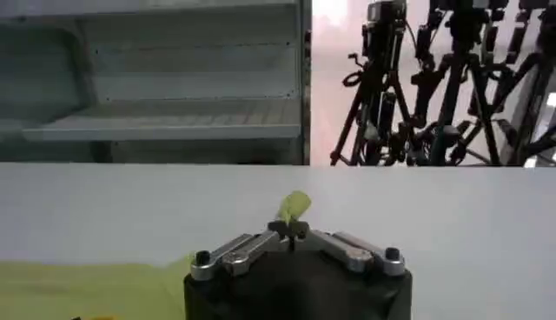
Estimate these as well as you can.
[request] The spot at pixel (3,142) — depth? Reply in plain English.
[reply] The distance between the lens and the spot at pixel (3,142) is 34.7 inches.
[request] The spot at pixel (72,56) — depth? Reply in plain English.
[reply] The distance between the lens and the spot at pixel (72,56) is 45.0 inches.
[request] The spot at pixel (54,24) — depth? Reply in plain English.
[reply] The distance between the lens and the spot at pixel (54,24) is 41.7 inches.
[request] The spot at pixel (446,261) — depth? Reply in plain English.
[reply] The distance between the lens and the spot at pixel (446,261) is 10.4 inches.
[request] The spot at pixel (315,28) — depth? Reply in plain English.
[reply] The distance between the lens and the spot at pixel (315,28) is 43.2 inches.
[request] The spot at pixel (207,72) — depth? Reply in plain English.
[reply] The distance between the lens and the spot at pixel (207,72) is 46.0 inches.
